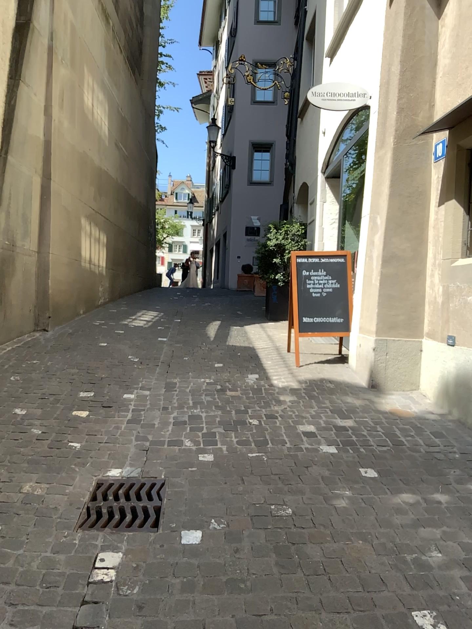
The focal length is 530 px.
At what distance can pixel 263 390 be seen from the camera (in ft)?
14.7

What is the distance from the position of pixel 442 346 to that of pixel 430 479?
1.67m

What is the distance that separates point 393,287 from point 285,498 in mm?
2475

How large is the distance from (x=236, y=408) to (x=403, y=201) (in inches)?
88.8

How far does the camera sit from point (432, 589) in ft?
6.57

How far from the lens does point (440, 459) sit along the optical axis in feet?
10.4

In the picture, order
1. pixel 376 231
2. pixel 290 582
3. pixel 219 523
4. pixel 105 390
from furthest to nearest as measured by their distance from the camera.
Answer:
pixel 376 231 > pixel 105 390 > pixel 219 523 > pixel 290 582

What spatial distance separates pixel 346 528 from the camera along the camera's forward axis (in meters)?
2.41

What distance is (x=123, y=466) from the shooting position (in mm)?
2975

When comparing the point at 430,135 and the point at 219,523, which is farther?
the point at 430,135

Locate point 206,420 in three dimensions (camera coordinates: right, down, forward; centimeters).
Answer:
(-22, 77, 376)

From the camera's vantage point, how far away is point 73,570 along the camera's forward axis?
2061mm

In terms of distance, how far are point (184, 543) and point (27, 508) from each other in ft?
2.60

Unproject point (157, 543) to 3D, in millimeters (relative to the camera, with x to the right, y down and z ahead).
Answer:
(-344, 995, 2273)

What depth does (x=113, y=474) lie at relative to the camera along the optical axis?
112 inches

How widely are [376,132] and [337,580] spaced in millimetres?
4011

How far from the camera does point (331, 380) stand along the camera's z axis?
4.78 metres

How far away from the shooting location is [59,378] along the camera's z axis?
4.48 m

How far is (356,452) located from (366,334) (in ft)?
5.59

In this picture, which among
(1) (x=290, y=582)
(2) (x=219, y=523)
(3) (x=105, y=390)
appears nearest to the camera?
(1) (x=290, y=582)

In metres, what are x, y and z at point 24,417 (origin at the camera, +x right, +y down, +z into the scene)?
(-1.43, 0.71, 3.55)

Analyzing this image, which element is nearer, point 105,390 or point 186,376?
point 105,390

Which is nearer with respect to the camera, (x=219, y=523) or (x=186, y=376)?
(x=219, y=523)
